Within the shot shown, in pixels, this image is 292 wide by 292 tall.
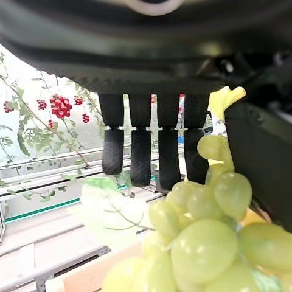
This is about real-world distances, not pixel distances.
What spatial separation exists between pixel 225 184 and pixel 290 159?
2.5 cm

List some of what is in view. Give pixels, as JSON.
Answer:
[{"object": "grapes", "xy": [202, 244]}]

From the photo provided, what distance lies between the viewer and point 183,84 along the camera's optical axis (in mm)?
71

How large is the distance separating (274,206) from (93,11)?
90 millimetres

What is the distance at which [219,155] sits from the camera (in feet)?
0.335

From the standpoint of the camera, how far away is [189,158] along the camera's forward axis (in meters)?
0.125

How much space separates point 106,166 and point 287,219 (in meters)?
0.110

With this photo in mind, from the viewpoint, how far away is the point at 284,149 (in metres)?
0.062

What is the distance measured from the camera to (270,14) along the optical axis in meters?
0.044

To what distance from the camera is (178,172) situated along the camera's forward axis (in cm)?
13.7

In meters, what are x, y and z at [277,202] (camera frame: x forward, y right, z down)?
(0.071, 0.052, 0.022)

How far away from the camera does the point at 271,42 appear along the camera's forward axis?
5.0cm

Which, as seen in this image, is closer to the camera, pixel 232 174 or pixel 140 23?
pixel 140 23

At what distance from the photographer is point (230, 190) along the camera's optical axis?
0.076 meters

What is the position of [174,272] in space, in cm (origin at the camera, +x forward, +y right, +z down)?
(8.6, 1.4, 6.1)

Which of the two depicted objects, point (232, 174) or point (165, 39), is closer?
point (165, 39)

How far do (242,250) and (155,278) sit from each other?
4.4cm
